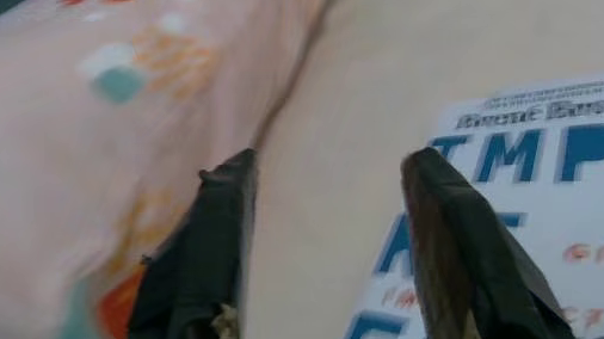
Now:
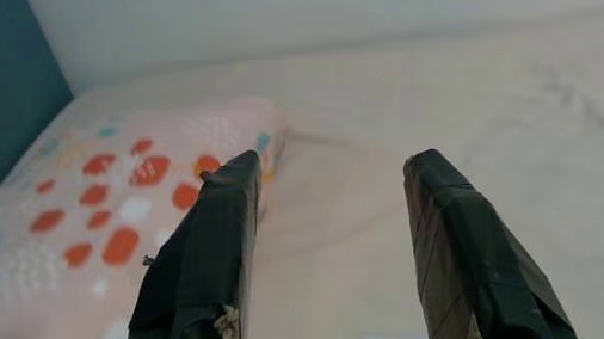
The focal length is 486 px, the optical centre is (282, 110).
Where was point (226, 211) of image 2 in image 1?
on the gripper
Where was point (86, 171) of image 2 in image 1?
out of view
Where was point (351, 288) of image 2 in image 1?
[428, 70]
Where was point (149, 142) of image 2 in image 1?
out of view
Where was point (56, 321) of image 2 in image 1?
[38, 41]
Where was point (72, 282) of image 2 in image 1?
[64, 16]
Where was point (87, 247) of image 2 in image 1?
out of view
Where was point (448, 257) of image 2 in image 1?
on the gripper
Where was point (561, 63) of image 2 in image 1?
out of view
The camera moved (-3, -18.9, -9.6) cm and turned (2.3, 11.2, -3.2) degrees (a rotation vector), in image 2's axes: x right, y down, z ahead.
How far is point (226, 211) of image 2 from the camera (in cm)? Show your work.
Match in image 1: it moves with the camera, so can't triangulate
Depth by eye ≈ 7.7 cm
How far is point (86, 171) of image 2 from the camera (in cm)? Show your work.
Match in image 1: out of view, so can't triangulate
Depth by eye ≈ 49.2 cm
